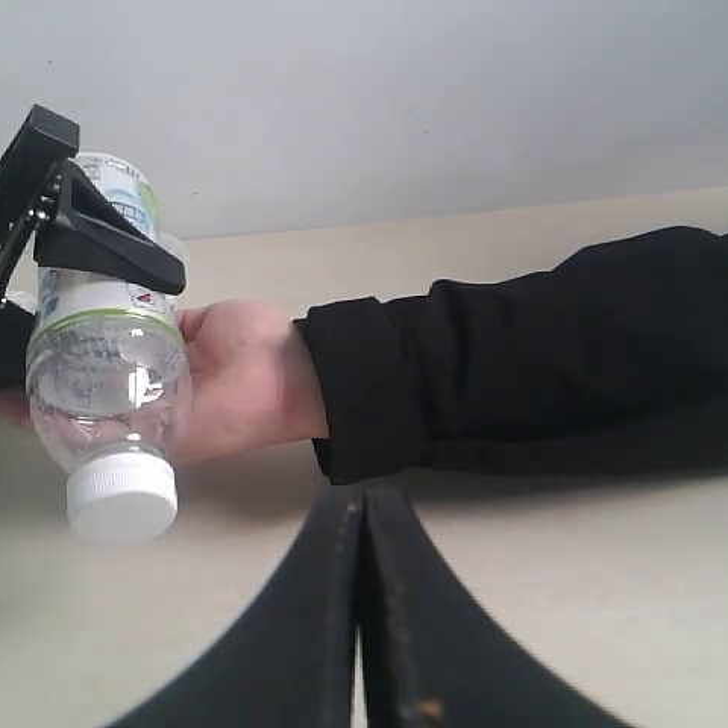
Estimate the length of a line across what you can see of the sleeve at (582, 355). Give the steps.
Physical span: about 10.2 cm
Edge pixels: (570, 260), (598, 473)
Apparent span = sqrt((598 - 570)^2 + (473 - 260)^2) = 215 px
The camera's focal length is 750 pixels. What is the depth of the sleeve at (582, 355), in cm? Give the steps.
Depth = focal length * physical span / apparent span = 750 * 10.2 / 215 = 35.6 cm
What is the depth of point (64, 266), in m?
0.268
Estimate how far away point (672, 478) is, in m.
0.374
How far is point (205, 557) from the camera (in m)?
0.355
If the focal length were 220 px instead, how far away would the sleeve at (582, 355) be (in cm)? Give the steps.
Depth = focal length * physical span / apparent span = 220 * 10.2 / 215 = 10.4 cm
